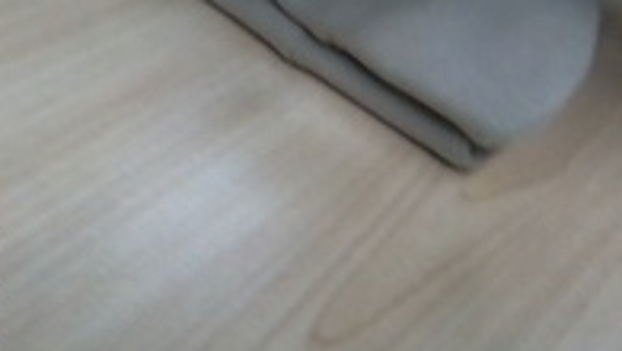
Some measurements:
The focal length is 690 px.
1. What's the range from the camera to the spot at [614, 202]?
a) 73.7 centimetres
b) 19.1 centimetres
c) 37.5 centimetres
b
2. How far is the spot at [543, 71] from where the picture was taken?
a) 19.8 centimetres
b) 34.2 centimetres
a
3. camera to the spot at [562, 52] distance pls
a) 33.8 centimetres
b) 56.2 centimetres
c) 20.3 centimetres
c
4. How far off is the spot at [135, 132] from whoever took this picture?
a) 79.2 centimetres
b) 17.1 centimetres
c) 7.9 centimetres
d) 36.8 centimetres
b
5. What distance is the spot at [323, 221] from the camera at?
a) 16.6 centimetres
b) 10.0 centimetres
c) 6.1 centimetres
a
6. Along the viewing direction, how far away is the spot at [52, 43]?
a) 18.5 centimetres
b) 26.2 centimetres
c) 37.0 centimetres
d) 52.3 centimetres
a
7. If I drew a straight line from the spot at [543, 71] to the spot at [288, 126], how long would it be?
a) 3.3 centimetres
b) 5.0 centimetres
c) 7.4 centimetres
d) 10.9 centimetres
c
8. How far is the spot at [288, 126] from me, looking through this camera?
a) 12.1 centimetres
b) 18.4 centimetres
b
